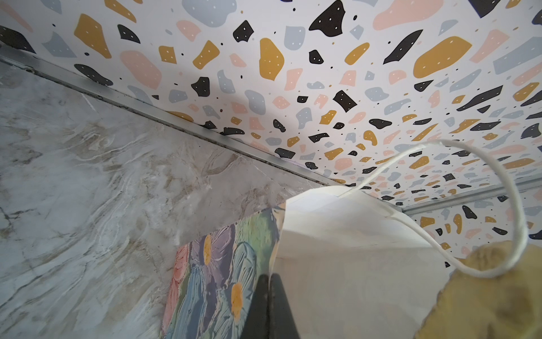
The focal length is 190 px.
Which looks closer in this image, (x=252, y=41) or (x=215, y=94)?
(x=252, y=41)

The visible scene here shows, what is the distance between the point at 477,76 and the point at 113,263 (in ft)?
2.018

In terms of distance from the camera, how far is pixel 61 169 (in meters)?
0.259

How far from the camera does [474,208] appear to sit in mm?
668

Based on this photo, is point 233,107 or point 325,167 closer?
point 233,107

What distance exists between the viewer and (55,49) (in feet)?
0.930

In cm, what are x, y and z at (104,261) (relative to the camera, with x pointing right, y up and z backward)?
(-21.7, -10.2, -25.1)

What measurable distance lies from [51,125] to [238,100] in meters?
0.275

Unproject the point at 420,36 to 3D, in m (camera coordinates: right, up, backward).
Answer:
(0.211, 0.183, -0.262)

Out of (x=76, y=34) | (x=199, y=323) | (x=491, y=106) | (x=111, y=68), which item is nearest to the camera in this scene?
(x=199, y=323)

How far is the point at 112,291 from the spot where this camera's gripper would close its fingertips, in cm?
26.7

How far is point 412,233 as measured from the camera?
7.50 inches

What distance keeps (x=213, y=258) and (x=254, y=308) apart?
0.087 meters

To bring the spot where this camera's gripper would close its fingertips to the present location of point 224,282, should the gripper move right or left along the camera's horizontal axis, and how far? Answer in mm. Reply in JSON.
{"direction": "left", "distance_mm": 27}

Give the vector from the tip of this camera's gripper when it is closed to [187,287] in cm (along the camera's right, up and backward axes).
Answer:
(-7.7, -4.7, -9.0)

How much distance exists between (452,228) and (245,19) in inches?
36.45

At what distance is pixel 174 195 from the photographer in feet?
1.070

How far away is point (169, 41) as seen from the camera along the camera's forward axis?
0.271 meters

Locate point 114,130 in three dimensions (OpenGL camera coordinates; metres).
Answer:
(-0.250, 0.074, -0.310)

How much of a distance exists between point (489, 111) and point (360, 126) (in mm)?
234

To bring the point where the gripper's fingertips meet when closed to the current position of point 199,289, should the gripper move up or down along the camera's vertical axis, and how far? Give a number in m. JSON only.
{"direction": "down", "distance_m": 0.034}

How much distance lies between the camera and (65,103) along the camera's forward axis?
0.285 metres

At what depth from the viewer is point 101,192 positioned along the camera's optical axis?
0.275 meters

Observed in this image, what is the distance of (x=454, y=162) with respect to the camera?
522 mm

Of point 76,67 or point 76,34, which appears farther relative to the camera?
point 76,67

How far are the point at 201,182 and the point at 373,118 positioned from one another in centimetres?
36.8

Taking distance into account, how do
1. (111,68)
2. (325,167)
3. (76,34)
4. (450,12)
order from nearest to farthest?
(450,12), (76,34), (111,68), (325,167)
